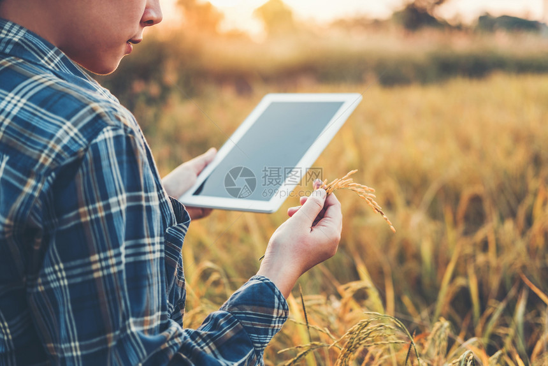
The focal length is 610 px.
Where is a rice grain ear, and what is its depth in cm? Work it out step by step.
Position in the image: (356, 189)
Edge pixels: (317, 179), (395, 228)
Apparent span = √((395 − 317)² + (228 − 179)²) = 92 px
Actual span ≈ 11.5 cm
Depth = focal length × actual span ÷ apparent span = 610 × 11.5 ÷ 92 = 76.2 cm
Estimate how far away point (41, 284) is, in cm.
58.0
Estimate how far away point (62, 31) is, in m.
0.633
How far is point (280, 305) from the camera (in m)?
0.658
